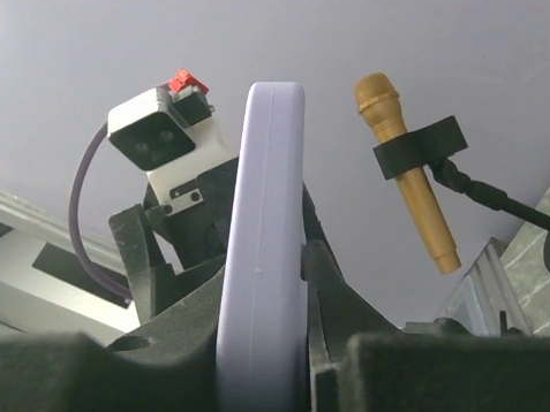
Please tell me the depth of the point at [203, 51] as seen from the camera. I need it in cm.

72.8

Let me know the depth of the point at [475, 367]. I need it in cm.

3.2

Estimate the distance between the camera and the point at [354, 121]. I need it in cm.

72.9

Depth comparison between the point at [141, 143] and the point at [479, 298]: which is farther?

point at [479, 298]

